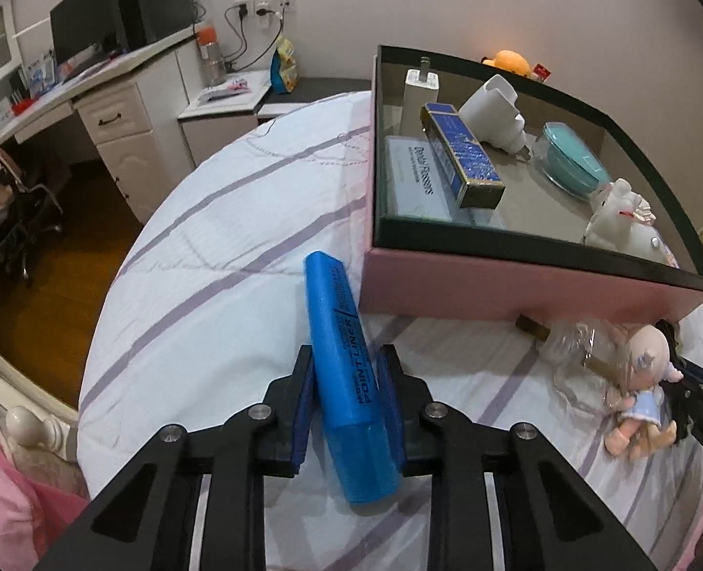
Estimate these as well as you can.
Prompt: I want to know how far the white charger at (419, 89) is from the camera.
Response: The white charger at (419, 89) has a depth from the camera of 165 mm.

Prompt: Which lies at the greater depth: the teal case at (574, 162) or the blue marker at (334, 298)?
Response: Given the teal case at (574, 162) and the blue marker at (334, 298), the farther one from the lens is the teal case.

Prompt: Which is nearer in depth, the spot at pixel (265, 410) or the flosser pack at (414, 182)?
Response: The spot at pixel (265, 410) and the flosser pack at (414, 182) differ in depth, and the closer of them is the spot at pixel (265, 410).

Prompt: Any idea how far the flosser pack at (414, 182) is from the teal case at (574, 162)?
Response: The flosser pack at (414, 182) and the teal case at (574, 162) sit about 152 mm from each other.

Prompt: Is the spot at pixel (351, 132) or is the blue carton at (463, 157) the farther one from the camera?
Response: When the spot at pixel (351, 132) and the blue carton at (463, 157) are compared by camera distance, the farther is the spot at pixel (351, 132).

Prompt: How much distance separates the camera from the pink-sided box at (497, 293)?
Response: Along the camera's viewing axis, the pink-sided box at (497, 293) is 112 mm out.

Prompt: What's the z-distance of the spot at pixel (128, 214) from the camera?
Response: From the lens, the spot at pixel (128, 214) is about 1127 mm away.

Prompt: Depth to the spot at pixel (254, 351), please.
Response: The spot at pixel (254, 351) sits 120 mm from the camera.

